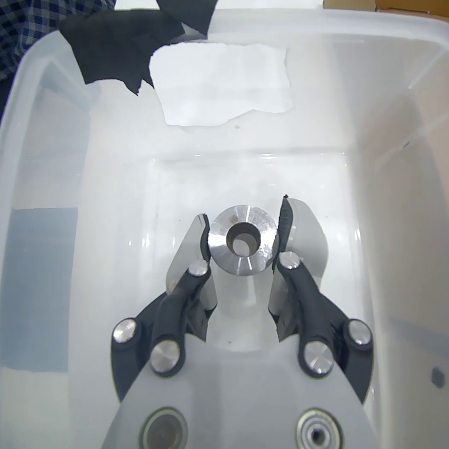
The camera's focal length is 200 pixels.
I'm curious how long the torn white label is. Measure in inches. Number only.
Answer: 2.7
What distance is the torn white label from the camera at (inches)? Number only.
Answer: 4.2
